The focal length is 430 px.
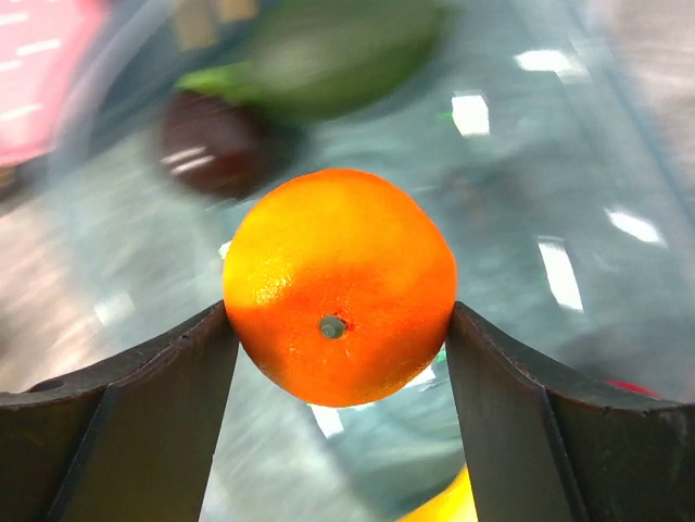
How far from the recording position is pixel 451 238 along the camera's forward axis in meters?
0.23

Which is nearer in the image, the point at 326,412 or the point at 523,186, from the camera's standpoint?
the point at 523,186

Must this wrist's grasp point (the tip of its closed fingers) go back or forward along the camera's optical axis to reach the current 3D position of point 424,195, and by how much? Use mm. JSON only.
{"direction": "forward", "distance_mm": 87}

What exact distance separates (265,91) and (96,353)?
10.20 inches

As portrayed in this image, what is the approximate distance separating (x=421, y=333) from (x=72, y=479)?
8.2 centimetres

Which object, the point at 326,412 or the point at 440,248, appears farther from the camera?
the point at 326,412

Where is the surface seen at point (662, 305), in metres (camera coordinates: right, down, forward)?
(0.152, 0.023, 0.209)

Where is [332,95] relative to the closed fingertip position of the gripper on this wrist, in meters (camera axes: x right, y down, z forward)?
(-0.005, -0.093, 0.044)

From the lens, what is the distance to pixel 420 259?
0.12 m

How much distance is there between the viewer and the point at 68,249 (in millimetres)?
323

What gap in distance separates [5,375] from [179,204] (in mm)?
248

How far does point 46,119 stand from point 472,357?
33.3 centimetres

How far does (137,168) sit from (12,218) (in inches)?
5.31

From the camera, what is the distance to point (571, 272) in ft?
0.72

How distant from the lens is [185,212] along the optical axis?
286 millimetres

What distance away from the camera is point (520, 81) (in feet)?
0.70

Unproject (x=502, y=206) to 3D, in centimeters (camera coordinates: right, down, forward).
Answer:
(7.7, -2.8, 22.4)

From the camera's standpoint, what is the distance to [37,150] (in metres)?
0.29

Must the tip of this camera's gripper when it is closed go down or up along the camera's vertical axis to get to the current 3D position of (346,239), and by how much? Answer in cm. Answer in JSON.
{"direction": "up", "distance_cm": 2.3}

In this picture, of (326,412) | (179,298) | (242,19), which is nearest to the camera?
(242,19)

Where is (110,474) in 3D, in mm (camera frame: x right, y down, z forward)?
(-41, 36, 71)

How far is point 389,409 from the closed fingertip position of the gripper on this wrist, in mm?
139

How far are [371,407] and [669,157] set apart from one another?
0.683 ft

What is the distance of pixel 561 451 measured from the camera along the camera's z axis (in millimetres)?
61

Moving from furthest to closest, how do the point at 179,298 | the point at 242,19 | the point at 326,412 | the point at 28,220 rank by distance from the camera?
1. the point at 28,220
2. the point at 179,298
3. the point at 326,412
4. the point at 242,19

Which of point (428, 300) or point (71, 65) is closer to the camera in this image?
point (428, 300)

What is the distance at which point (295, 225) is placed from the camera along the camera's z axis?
11.4 cm
